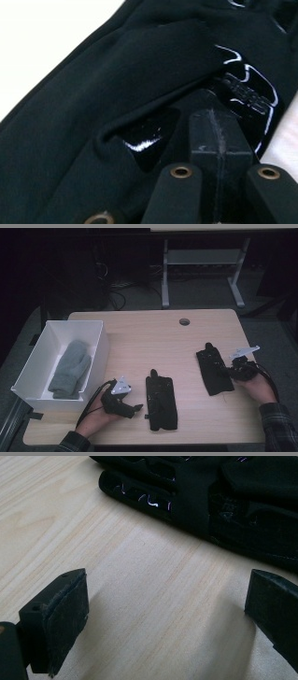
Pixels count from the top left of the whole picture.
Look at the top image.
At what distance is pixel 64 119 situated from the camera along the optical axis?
10.9cm

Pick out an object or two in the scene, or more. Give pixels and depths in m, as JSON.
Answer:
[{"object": "black glove", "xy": [111, 88], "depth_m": 0.115}]

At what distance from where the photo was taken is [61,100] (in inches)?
4.55

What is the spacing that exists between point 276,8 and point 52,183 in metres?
0.137

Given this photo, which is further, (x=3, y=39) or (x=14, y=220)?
(x=3, y=39)

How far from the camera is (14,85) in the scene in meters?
0.140

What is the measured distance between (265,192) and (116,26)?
11.3 cm

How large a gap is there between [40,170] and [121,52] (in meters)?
0.061

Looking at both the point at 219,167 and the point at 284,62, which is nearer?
the point at 219,167

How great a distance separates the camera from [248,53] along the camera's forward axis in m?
0.118

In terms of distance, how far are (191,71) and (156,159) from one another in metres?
0.044

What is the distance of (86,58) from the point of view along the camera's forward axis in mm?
130

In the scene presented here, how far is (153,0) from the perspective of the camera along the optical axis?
14.8 centimetres

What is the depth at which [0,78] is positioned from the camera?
0.469 feet

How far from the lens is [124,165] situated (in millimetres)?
101

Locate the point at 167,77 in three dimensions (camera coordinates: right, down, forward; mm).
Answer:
(9, -16, 117)

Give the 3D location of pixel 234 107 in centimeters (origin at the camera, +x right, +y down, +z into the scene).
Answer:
(3.7, -0.2, 10.7)

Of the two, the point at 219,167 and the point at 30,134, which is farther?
the point at 30,134
